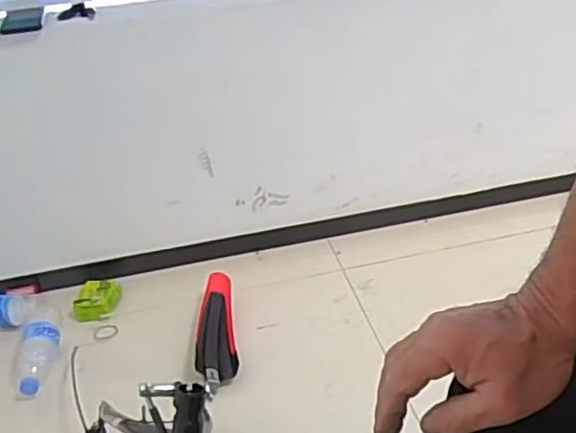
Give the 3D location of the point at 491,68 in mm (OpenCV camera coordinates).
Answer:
(454, -327, 1485)

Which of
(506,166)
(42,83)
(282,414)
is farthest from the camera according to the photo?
(506,166)

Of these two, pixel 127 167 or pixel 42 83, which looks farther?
pixel 127 167

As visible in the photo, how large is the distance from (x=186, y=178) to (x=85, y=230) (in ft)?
0.774

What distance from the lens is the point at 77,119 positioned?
131.2 cm

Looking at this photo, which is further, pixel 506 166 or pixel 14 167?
pixel 506 166

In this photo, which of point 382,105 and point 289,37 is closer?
point 289,37

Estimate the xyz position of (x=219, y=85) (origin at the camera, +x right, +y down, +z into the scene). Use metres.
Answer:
(-0.127, -0.249, 1.328)

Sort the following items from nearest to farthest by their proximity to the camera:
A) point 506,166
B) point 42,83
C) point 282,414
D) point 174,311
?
point 282,414 → point 42,83 → point 174,311 → point 506,166

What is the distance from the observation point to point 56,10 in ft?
4.319

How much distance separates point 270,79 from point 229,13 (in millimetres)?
156

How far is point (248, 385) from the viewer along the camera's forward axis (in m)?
1.169

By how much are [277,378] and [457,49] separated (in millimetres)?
786

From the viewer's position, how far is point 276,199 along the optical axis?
60.37 inches

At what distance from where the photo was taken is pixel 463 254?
149.7 cm

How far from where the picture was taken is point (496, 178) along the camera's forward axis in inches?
64.14

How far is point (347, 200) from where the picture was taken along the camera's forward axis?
1581 millimetres

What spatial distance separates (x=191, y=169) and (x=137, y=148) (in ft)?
0.394

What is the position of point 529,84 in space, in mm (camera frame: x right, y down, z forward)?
(557, -300, 1525)

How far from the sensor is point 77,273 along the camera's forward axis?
58.51 inches

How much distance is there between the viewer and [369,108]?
1.462 m

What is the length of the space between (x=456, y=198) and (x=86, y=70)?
0.890m

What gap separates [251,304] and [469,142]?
2.120 feet
